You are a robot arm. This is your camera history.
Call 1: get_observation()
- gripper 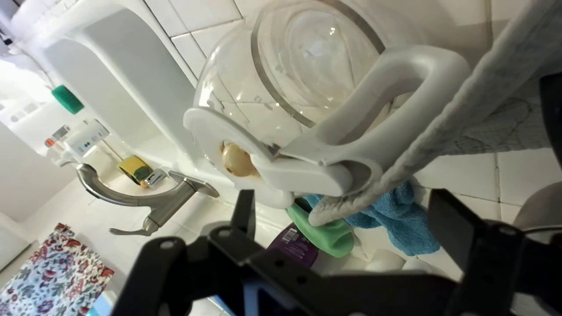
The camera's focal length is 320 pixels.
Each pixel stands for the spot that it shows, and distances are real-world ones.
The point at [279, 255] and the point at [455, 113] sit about 9 cm from each other.
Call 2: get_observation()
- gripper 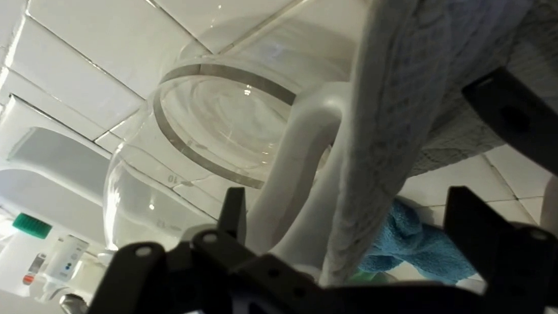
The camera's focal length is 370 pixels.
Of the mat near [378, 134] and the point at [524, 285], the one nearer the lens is the point at [524, 285].
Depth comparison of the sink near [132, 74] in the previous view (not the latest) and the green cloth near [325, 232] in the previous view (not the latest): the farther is the sink.
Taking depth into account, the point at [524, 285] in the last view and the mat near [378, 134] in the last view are 5 cm apart.
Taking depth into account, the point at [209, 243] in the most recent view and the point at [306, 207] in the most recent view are 6 cm apart.
